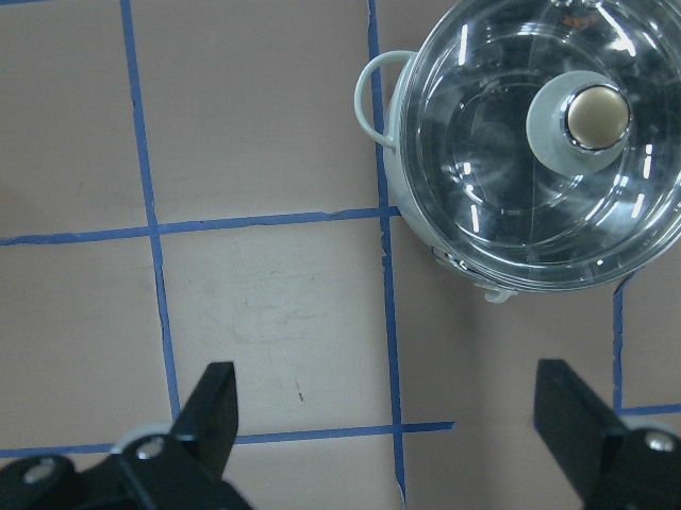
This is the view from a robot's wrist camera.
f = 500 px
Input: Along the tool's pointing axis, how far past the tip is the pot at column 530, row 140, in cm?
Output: 19.9
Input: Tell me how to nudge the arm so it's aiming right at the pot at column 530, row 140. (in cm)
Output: 10.6 to the right, then 7.6 up
